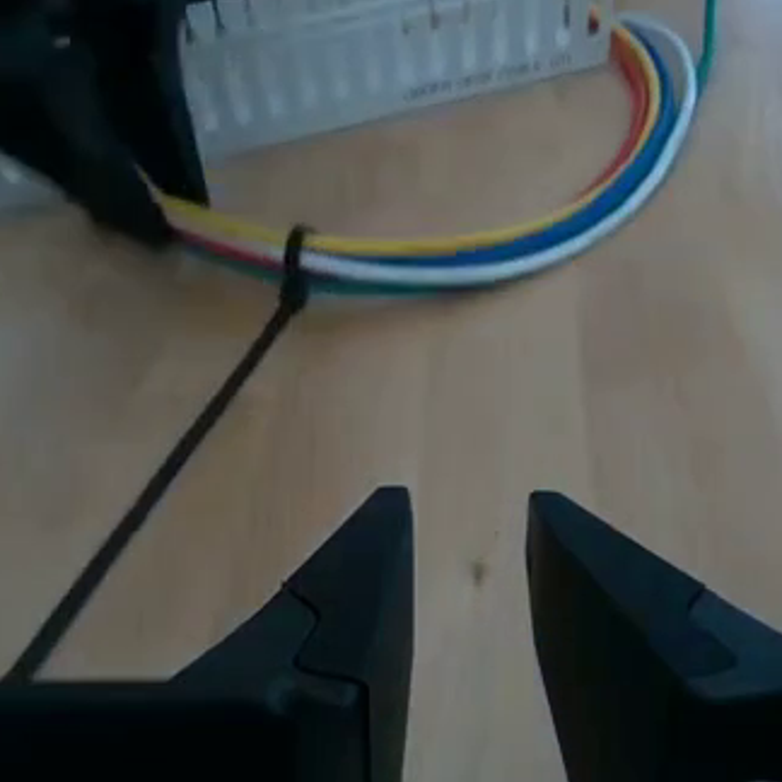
The distance from the camera to the white slotted strip at (404, 49) is 330mm.
In image space, the end effector points at the white slotted strip at (404, 49) after moving up.
